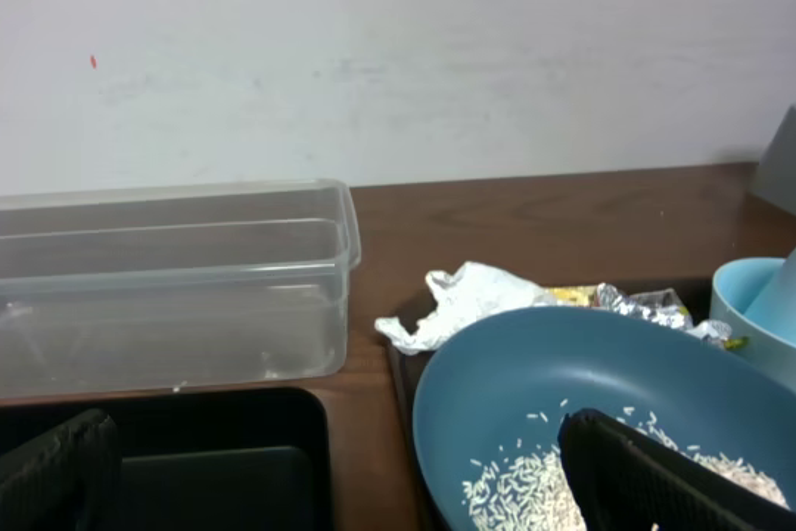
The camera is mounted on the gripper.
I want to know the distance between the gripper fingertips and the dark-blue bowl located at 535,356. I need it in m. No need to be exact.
0.25 m
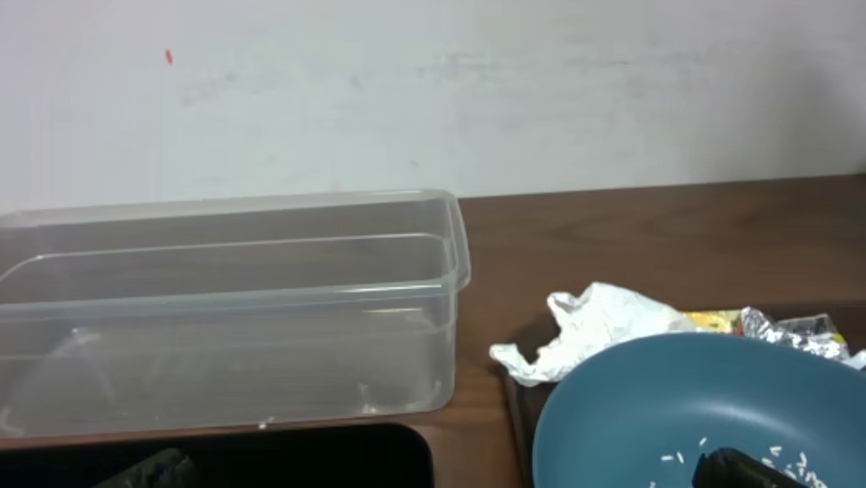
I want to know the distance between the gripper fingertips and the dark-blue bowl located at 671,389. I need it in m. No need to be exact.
0.25 m
